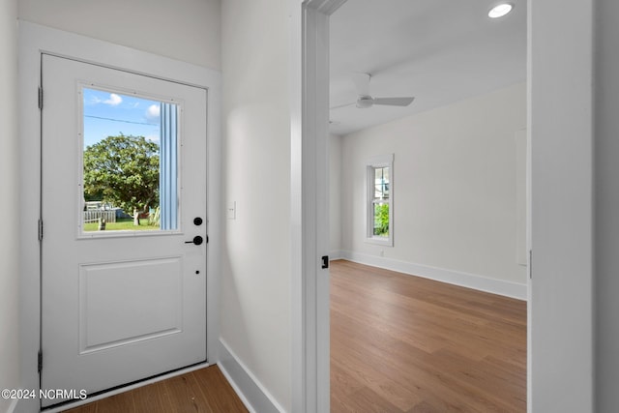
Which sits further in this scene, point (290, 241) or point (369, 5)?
point (369, 5)

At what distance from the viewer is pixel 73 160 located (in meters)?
1.79

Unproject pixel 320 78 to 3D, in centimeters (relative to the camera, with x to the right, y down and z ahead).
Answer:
(5, -57, 134)

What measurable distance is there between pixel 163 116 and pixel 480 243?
13.3ft

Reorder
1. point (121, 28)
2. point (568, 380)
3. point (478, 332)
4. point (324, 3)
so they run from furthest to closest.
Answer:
point (478, 332), point (121, 28), point (324, 3), point (568, 380)

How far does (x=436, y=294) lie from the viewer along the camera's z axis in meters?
3.94

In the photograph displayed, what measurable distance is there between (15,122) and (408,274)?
4.97m

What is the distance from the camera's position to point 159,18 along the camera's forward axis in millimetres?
2043

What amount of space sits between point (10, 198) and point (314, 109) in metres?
1.56

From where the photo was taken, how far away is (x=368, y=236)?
5930mm

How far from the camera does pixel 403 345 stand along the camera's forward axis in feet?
8.28

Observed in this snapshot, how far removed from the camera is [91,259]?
185 cm

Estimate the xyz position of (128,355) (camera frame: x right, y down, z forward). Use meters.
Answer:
(-1.18, 0.97, 1.96)

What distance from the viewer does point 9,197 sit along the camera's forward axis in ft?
4.86

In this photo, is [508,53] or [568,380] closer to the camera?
[568,380]

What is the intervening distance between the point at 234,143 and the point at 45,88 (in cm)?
107

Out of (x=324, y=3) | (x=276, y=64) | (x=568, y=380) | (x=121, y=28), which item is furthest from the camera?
(x=121, y=28)

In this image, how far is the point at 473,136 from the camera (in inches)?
163

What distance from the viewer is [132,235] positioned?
1.97 metres

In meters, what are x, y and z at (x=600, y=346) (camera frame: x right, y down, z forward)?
(0.49, 0.23, 0.50)

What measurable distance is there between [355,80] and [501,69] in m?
1.55

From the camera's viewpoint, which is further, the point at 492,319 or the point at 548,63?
the point at 492,319

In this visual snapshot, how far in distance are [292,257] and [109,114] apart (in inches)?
60.5
